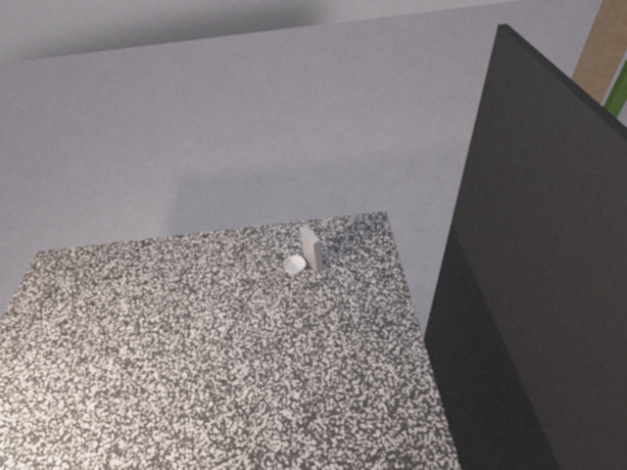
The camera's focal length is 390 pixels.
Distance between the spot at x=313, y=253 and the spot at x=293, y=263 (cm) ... 11 cm
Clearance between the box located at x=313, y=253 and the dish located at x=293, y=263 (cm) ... 1 cm
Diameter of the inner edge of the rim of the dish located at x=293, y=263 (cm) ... 6 cm
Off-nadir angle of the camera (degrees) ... 43°
